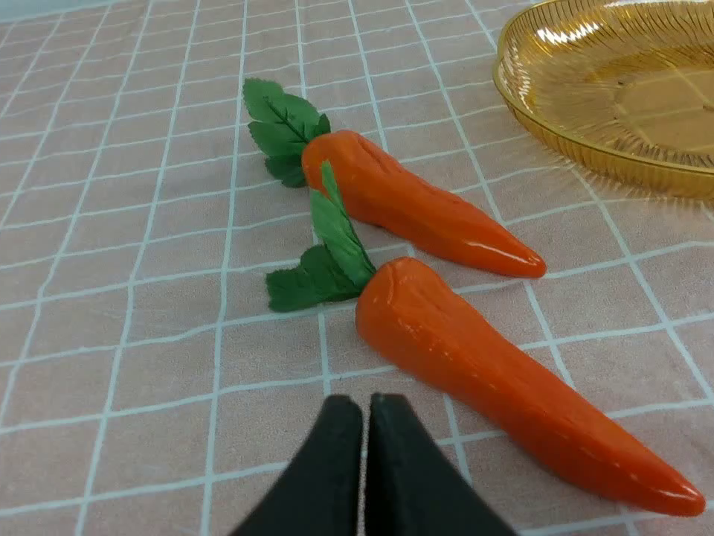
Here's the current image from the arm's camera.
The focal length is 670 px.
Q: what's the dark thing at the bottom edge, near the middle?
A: the gripper's fingers
Q: Estimate how far from the lens the amber plate located at (540, 96) is. (in cm) Answer in JSON.
A: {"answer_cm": 42.7}
Q: Let me know the depth of pixel (349, 300). (in cm) Answer in JSON.
A: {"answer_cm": 31.7}
Q: What distance separates pixel (227, 175) from the camera? (in cm) Answer in JSON.
A: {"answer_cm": 41.2}
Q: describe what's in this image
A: Two fake orange carrots with green leaves lie on a checked cloth beside a see-through amber dish, with dark gripper fingers at the bottom edge.
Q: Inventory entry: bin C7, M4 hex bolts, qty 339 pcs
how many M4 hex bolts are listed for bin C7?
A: 339 pcs
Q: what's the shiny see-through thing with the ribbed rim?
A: It's an amber plate or shallow dish.
